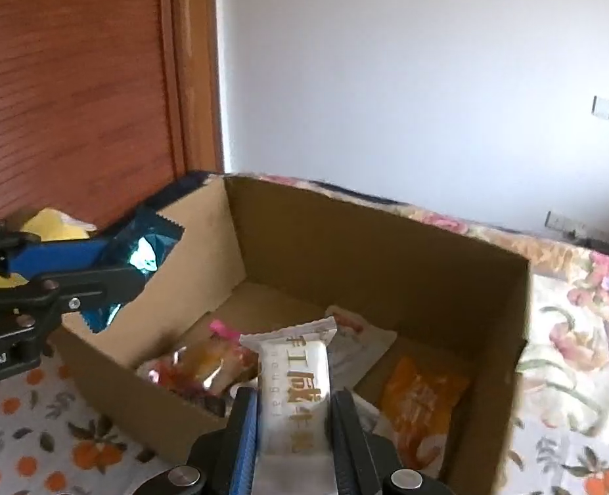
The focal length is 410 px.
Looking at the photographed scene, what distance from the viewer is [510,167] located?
169.5cm

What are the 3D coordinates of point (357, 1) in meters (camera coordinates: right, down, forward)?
(0.252, -1.161, 1.636)

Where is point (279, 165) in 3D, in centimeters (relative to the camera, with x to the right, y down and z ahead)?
(-13.8, -46.3, 225.1)

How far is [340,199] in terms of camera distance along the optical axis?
14.10 inches

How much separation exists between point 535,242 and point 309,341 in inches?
44.60

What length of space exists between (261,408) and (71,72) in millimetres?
948

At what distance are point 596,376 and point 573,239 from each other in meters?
1.292

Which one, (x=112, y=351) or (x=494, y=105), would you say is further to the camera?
(x=494, y=105)

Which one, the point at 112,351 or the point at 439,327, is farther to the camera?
the point at 439,327

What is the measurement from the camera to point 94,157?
89.3 centimetres

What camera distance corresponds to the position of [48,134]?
749 mm

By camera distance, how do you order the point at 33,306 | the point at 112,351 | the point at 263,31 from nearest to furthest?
the point at 33,306 < the point at 112,351 < the point at 263,31

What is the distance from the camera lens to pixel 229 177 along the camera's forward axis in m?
0.407

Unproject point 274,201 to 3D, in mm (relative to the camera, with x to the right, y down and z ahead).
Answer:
(-29, -45, 393)

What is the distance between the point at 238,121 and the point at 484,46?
4.497ft

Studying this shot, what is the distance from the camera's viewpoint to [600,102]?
1346 millimetres

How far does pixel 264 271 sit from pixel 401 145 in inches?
64.24

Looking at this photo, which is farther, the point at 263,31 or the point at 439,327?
the point at 263,31

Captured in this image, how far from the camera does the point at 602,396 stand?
59.8cm

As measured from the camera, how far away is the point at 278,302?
0.427 meters

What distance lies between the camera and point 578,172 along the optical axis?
1538 millimetres

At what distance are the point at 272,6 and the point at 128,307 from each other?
1974 mm

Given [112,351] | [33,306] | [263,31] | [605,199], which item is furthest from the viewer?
[263,31]
